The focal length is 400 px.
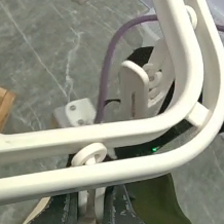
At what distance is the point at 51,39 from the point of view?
825 millimetres

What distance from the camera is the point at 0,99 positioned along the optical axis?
62.3 cm

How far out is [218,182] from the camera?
768 millimetres

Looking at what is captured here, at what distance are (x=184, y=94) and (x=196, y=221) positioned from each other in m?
0.594

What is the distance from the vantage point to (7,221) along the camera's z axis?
0.560 metres

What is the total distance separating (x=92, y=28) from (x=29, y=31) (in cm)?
15.2

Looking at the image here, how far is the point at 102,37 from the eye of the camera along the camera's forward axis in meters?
0.894

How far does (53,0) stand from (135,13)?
211 millimetres

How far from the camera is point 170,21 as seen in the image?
0.156 meters

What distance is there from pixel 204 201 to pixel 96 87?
0.298 metres

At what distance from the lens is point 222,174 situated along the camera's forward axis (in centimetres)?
78.7

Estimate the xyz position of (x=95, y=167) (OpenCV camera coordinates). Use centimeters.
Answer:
(-0.5, 1.7, 12.4)

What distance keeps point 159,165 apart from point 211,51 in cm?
5.1

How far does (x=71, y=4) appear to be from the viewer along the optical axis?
0.921m

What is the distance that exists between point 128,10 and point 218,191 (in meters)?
0.491

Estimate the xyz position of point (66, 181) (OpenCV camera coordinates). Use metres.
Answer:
(-0.014, 0.021, 0.118)

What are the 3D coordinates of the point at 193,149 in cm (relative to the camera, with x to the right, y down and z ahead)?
(2.8, 1.3, 13.9)

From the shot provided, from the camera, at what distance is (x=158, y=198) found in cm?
67.3
